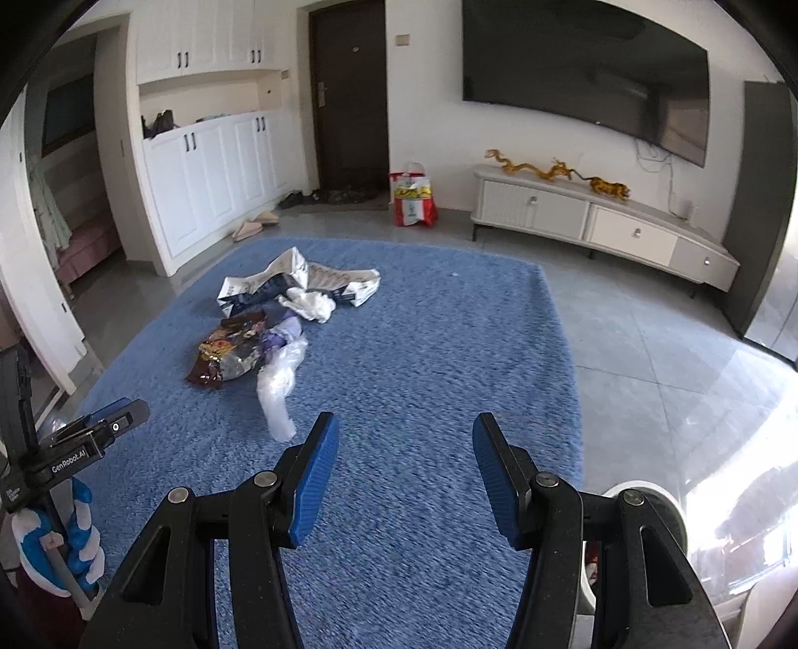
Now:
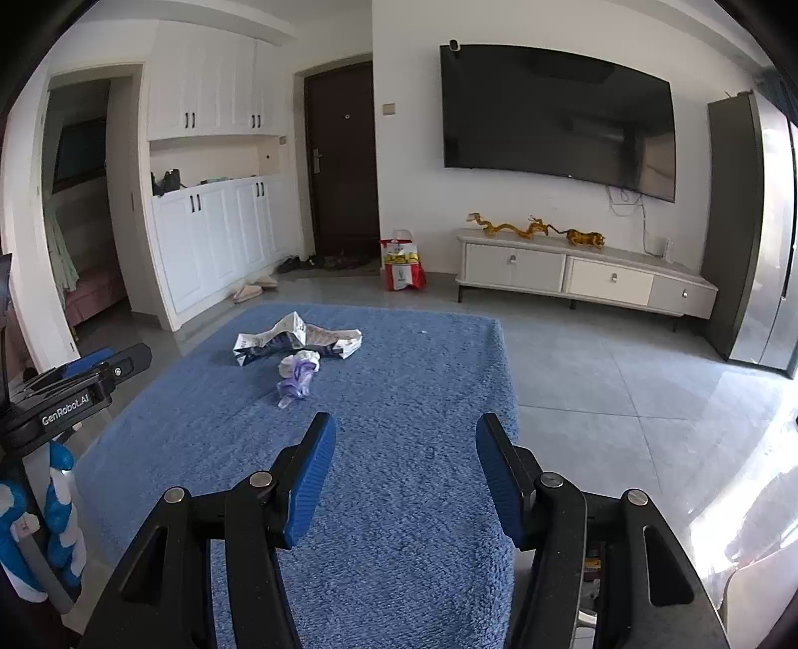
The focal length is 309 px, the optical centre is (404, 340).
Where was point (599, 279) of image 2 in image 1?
[622, 232]
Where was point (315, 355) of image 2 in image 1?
[320, 302]
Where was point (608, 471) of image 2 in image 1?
[630, 439]
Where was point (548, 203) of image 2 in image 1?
[573, 148]
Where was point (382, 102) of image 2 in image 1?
[396, 33]
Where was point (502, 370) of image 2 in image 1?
[557, 331]
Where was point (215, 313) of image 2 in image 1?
[213, 253]
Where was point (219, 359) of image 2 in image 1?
[202, 310]
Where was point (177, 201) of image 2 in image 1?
[170, 142]
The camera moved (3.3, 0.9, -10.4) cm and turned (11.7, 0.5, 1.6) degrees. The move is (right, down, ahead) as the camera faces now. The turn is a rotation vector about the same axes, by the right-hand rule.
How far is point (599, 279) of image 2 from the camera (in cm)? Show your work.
Match in image 1: (622, 232)
Lens distortion: too large to triangulate
Depth by eye ~ 150.3 cm
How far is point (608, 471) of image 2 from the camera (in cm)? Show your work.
Match in image 1: (630, 439)
Lens distortion: too large to triangulate
Depth by eye ~ 73.0 cm
